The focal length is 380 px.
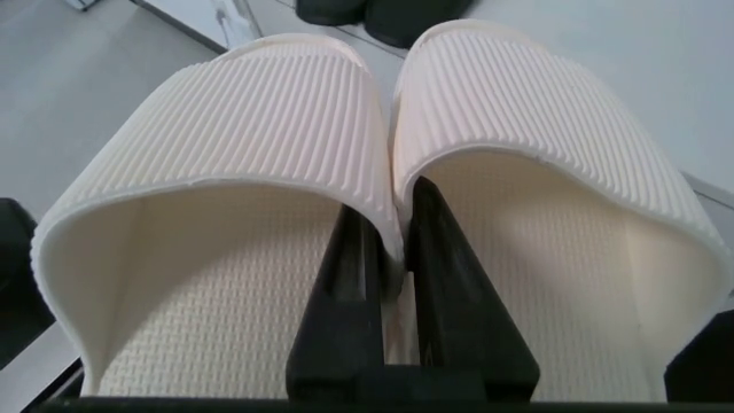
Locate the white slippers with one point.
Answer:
[504, 126]

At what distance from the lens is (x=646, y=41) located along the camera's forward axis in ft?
1.017

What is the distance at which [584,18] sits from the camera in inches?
12.98
